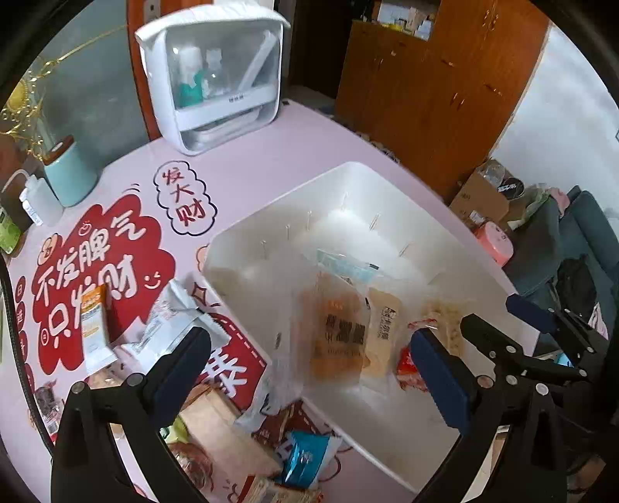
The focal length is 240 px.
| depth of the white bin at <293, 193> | 0.249m. |
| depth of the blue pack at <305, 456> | 0.172m. |
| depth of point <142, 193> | 0.341m. |
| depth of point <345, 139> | 0.479m. |
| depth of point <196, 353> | 0.091m. |
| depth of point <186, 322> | 0.207m. |
